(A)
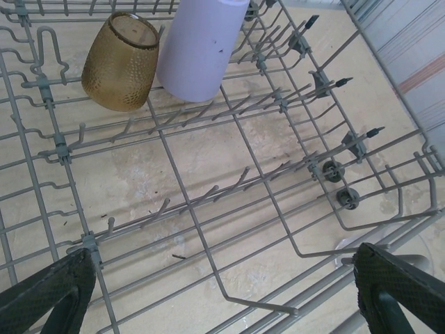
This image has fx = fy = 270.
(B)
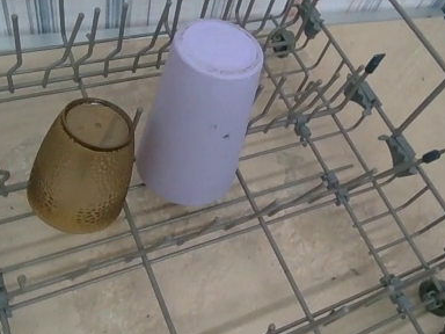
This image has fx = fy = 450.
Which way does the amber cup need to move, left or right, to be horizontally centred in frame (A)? right
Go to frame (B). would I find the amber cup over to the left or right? left
